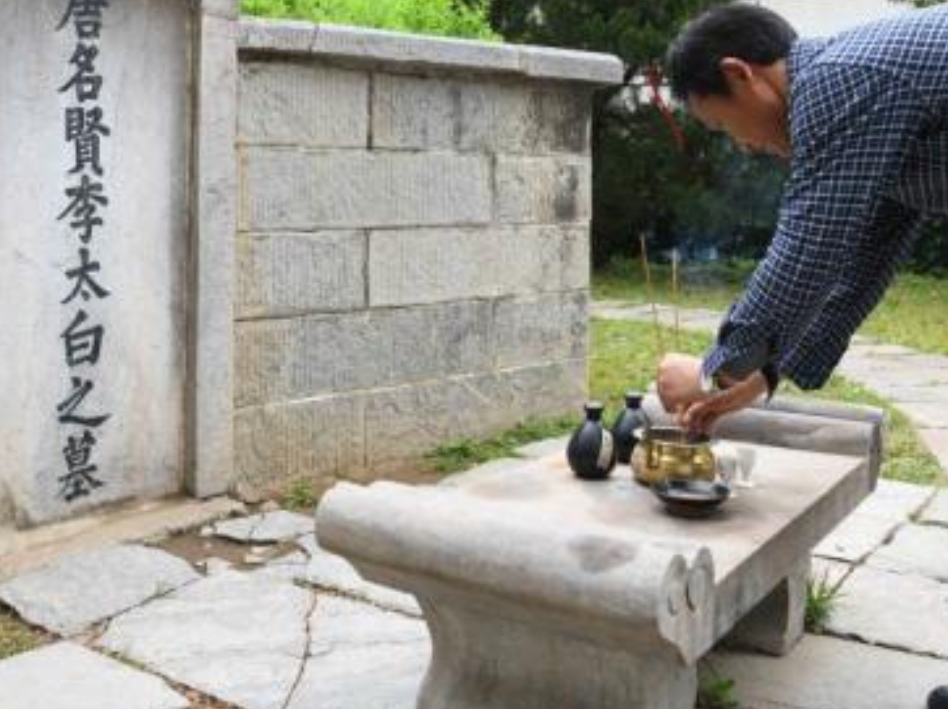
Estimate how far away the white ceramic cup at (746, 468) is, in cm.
296.8
